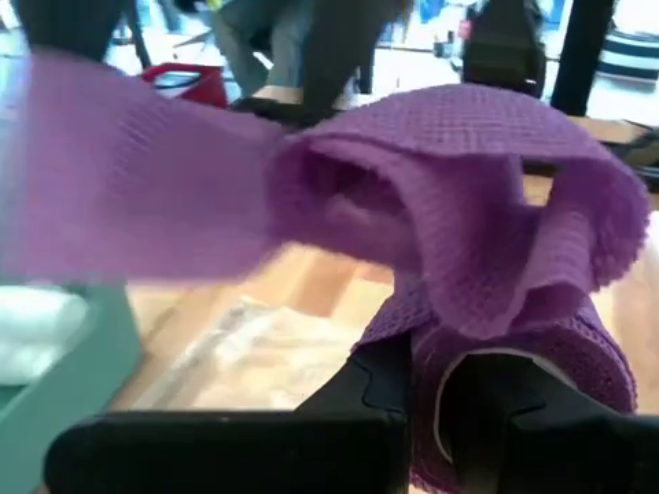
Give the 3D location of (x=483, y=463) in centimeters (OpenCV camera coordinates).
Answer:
(2.3, 3.2, 6.4)

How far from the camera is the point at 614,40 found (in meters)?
2.415

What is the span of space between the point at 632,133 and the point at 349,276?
0.437 metres

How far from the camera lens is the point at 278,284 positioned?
40.1cm

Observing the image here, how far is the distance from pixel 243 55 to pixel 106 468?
2509mm

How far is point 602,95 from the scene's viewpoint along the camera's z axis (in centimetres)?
237.0

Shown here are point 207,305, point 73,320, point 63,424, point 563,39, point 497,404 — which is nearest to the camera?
point 497,404

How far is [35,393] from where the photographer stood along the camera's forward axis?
9.66 inches

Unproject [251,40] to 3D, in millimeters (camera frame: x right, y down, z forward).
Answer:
(-388, -1051, 2308)

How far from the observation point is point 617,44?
2414 mm

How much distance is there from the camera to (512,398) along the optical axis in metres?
0.059

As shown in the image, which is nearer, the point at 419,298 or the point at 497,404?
the point at 497,404

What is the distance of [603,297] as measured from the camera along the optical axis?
0.351 metres

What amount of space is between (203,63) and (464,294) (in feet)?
9.775

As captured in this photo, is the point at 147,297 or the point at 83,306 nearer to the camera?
the point at 83,306

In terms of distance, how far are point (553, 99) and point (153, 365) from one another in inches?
32.52

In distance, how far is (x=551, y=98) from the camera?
0.819 metres

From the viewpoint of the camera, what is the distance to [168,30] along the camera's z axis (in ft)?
10.601

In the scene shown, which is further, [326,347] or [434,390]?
[326,347]

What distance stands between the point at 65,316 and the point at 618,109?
105.91 inches

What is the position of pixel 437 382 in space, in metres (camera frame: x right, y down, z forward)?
(0.021, 0.027, 0.085)

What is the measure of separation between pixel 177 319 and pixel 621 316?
0.362 m

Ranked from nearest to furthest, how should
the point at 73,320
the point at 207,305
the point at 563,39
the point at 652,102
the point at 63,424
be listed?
the point at 63,424
the point at 73,320
the point at 207,305
the point at 563,39
the point at 652,102
